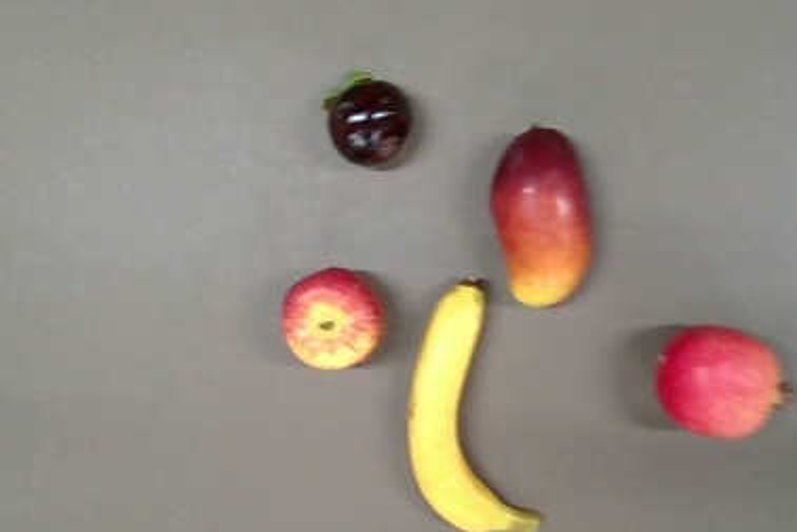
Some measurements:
Width across the apple at pixel <334, 307>, please. Round it.
Answer:
roughly 7 centimetres
how far is the banana at pixel <456, 492> from the apple at pixel <334, 307> in real life
Round it.
Answer:
roughly 16 centimetres
